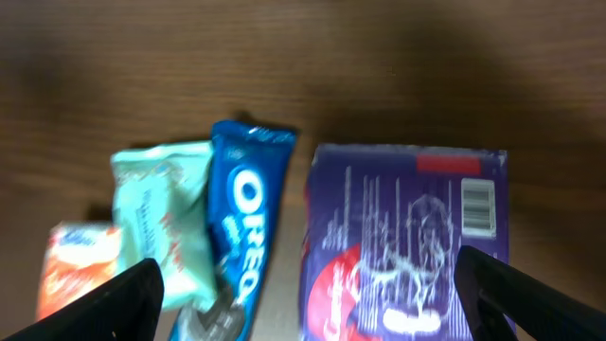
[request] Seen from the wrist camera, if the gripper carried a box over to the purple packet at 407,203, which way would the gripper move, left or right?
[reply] Right.
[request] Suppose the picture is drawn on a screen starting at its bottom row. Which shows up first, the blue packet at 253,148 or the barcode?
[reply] The barcode.
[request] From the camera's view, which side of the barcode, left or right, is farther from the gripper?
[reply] Right.
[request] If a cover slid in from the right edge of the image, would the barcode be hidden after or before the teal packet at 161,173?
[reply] Before.
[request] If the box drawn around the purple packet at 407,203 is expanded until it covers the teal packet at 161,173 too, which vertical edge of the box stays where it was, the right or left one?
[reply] Right.
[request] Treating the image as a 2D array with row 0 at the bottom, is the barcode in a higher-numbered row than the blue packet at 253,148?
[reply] No.
